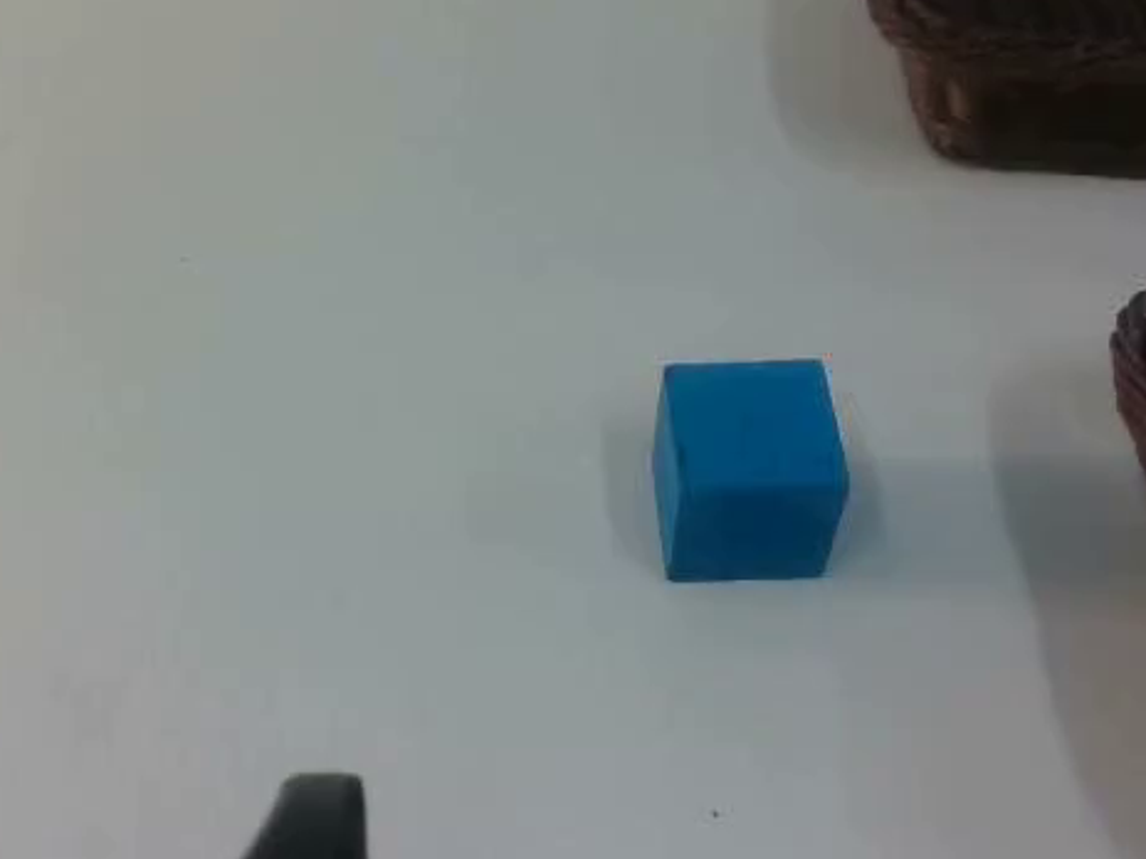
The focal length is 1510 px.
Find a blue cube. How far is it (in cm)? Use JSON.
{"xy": [752, 467], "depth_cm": 44.2}
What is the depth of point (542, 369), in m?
0.537
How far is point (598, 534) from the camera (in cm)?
48.9
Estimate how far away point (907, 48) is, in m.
0.538
